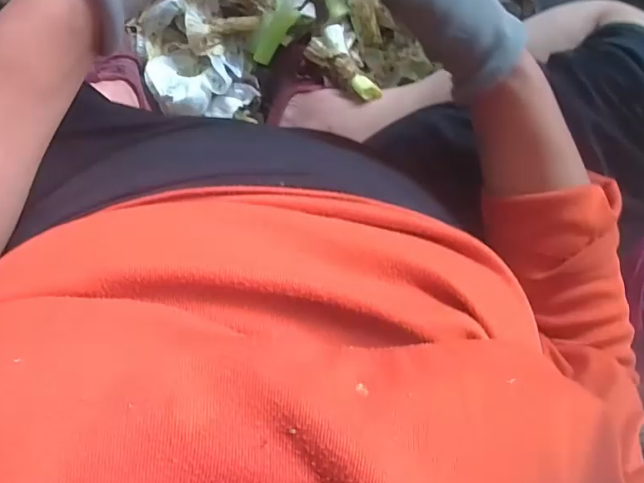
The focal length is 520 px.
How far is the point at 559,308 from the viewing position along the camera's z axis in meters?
0.28

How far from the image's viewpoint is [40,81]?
198 mm

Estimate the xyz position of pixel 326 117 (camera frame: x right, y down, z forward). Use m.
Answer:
(0.008, -0.116, 0.481)

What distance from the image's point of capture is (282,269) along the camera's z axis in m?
0.18

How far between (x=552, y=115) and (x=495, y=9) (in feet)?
0.21

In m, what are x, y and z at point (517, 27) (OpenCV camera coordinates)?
(0.113, -0.109, 0.248)

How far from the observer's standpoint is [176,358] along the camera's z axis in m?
0.13

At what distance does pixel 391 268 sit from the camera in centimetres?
19.6

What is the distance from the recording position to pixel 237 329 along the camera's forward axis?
0.488 ft

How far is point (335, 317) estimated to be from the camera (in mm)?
167

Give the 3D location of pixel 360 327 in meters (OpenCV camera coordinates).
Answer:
(0.013, 0.027, 0.167)

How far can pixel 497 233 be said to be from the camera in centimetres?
28.7

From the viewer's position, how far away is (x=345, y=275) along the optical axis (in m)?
0.18
